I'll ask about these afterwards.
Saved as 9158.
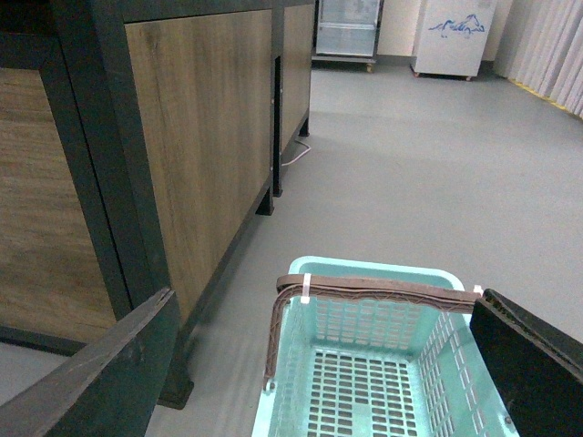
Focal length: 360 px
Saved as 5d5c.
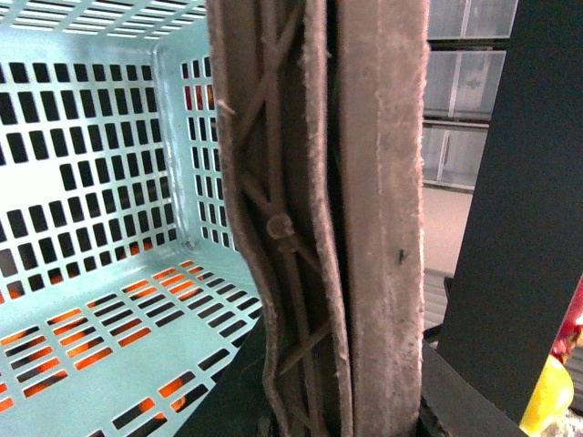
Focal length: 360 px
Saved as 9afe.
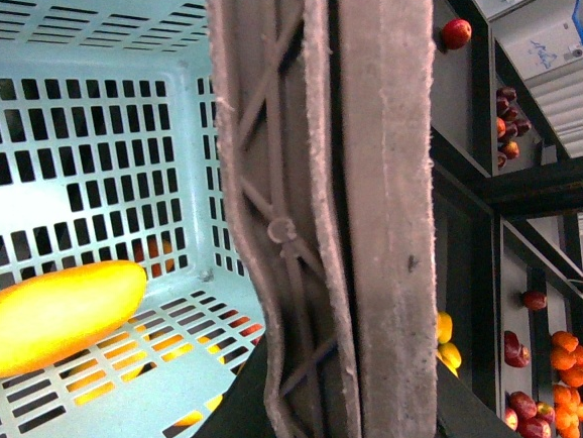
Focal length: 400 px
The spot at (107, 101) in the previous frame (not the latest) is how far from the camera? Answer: 30.1 centimetres
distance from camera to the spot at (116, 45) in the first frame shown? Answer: 32.9 centimetres
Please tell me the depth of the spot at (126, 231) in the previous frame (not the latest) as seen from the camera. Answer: 34.2 centimetres
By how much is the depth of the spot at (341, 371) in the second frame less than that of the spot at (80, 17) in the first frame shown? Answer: 23.0 centimetres
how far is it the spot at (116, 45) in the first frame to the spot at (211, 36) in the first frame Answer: 26.5 centimetres
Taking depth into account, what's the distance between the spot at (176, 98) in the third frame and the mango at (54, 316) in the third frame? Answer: 19.1 centimetres
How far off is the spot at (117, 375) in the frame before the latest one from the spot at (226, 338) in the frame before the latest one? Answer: 7.9 centimetres
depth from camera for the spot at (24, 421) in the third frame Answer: 23.5 centimetres
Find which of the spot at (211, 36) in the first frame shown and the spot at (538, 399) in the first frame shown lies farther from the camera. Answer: the spot at (211, 36) in the first frame shown
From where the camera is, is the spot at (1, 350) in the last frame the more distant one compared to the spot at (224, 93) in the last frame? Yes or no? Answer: yes
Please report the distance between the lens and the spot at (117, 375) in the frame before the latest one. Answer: 25.2 centimetres
